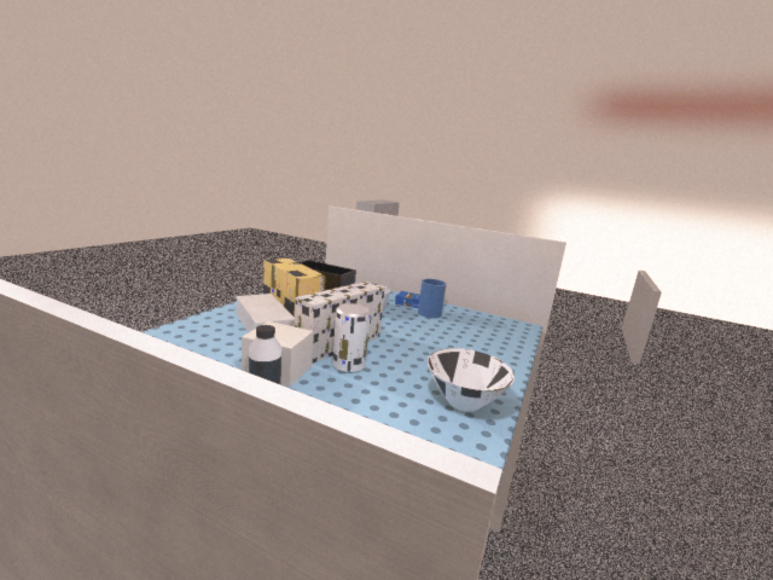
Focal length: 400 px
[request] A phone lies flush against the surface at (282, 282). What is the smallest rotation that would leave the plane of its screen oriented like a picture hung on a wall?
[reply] 0 degrees
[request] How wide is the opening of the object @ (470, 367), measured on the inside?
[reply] 14.6 cm
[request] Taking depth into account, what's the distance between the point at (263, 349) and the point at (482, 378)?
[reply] 39.2 cm
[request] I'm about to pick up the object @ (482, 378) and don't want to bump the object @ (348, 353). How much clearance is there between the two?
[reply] 12.8 cm
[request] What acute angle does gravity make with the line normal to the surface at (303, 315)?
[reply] 90 degrees
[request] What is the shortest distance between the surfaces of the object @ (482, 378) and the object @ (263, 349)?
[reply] 24.8 cm
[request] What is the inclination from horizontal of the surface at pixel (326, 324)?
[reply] 90 degrees
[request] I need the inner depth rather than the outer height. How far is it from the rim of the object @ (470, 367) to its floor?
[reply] 6.6 cm
